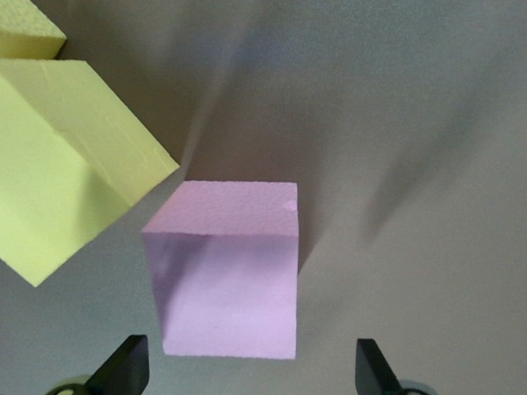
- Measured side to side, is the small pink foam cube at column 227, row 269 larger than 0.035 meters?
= Yes.
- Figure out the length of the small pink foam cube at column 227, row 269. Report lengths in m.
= 0.082
